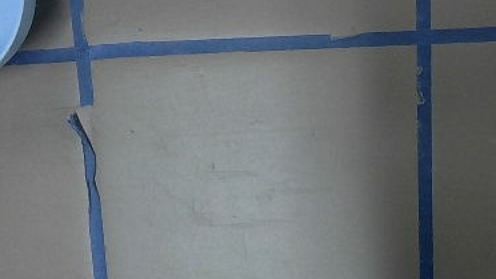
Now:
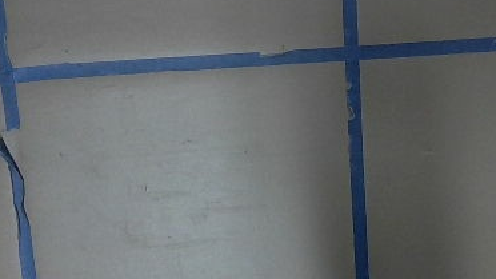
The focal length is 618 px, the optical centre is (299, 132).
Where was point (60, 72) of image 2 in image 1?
[134, 50]
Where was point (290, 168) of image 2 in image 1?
[356, 152]
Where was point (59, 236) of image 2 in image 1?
[128, 212]
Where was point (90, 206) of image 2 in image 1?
[158, 183]
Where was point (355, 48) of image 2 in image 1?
[427, 32]
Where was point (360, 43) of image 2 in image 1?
[433, 27]
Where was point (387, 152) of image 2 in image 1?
[456, 139]
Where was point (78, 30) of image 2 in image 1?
[152, 9]
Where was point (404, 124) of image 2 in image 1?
[476, 111]
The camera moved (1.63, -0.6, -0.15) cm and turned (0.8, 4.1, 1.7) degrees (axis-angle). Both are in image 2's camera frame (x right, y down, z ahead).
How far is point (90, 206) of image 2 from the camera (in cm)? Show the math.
Match in image 1: (158, 183)
Lens distortion: small
With the camera's turn undone = (158, 183) rotated by (-0.8, -4.1, -1.7) degrees = (112, 198)
Disparity in x = 112 - 90 = 22 px
Pixels from centre = 112 - 299 = -187 px
Depth = (focal length × move right - pixels from centre × move ahead) / disparity = (618 × 1.63 - (-187) × (-0.15)) / 22 = (1007.34 - 28.05) / 22 = 979.29 / 22 = 44.5 cm
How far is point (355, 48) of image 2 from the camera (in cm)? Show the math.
Match in image 1: (427, 32)
Lens distortion: small
With the camera's turn undone = (427, 32) rotated by (-0.8, -4.1, -1.7) degrees = (378, 39)
Disparity in x = 378 - 355 = 23 px
Pixels from centre = 378 - 299 = 79 px
Depth = (focal length × move right - pixels from centre × move ahead) / disparity = (618 × 1.63 - 79 × (-0.15)) / 23 = (1007.34 - (-11.85)) / 23 = 1019.19 / 23 = 44.3 cm
